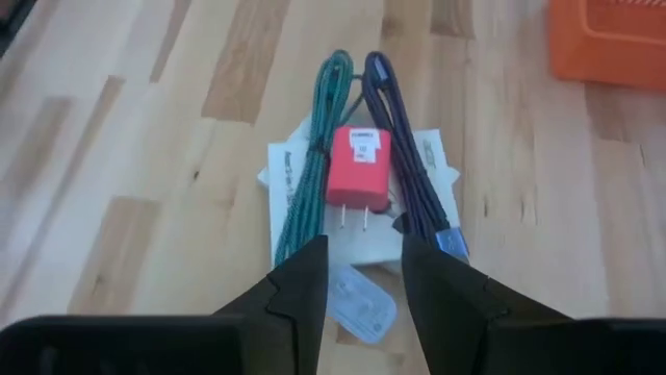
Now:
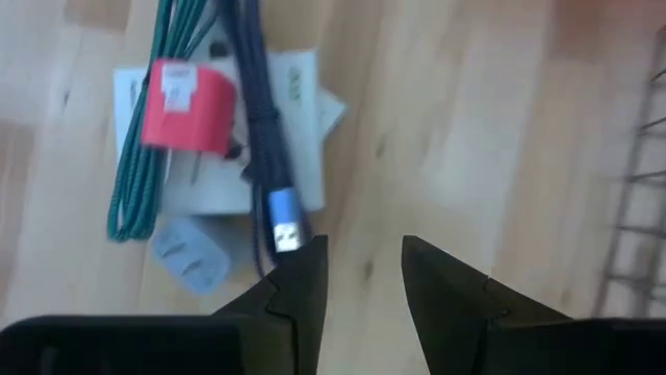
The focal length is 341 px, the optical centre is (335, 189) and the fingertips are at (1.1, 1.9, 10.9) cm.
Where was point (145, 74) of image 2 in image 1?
[310, 143]
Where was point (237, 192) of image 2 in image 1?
[391, 241]
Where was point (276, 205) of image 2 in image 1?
[441, 243]
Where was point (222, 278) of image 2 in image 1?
[390, 324]
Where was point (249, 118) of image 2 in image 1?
[399, 177]
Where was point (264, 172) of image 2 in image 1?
[432, 213]
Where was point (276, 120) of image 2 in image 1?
[426, 176]
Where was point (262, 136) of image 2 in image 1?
[419, 188]
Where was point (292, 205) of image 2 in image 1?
[453, 244]
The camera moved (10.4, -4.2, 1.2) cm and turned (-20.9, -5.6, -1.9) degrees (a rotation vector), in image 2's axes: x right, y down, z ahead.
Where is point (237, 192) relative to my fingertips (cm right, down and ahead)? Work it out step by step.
In image 1: (391, 241)
Lens distortion: small
Corrected for the turn = (391, 241) rotated by (20.9, 5.6, 1.9) degrees = (427, 117)
Disparity in x = 427 − 237 = 190 px
Pixels from centre = 427 − 335 = 92 px
Depth = (focal length × move right − pixels from centre × move ahead) ÷ disparity = (341 × 10.4 − 92 × 1.2) ÷ 190 = (3546.4 − 110.4) ÷ 190 = 3436 ÷ 190 = 18.1 cm
Right of the camera = (x − centre x) × depth ÷ focal length = (237 − 335) × 18.1 ÷ 341 = -5.2 cm
Down from the camera = (y − centre y) × depth ÷ focal length = (192 − 189) × 18.1 ÷ 341 = 0.2 cm
Offset = (right, down, depth) − fingertips = (-5.2, 0.2, 18.1) − (1.1, 1.9, 10.9) = (-6.3, -1.7, 7.2) cm
Is that point where the fingertips would close? no
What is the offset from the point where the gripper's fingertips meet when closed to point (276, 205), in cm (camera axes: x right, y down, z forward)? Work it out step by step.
In image 1: (441, 243)
Lens distortion: small
Corrected for the turn = (441, 243) rotated by (20.9, 5.6, 1.9) degrees = (480, 121)
Disparity in x = 480 − 276 = 204 px
Pixels from centre = 480 − 335 = 145 px
Depth = (focal length × move right − pixels from centre × move ahead) ÷ disparity = (341 × 10.4 − 145 × 1.2) ÷ 204 = (3546.4 − 174) ÷ 204 = 3372.4 ÷ 204 = 16.5 cm
Right of the camera = (x − centre x) × depth ÷ focal length = (276 − 335) × 16.5 ÷ 341 = -2.9 cm
Down from the camera = (y − centre y) × depth ÷ focal length = (205 − 189) × 16.5 ÷ 341 = 0.8 cm
Offset = (right, down, depth) − fingertips = (-2.9, 0.8, 16.5) − (1.1, 1.9, 10.9) = (-4.0, -1.1, 5.6) cm
Is that point where the fingertips would close? no
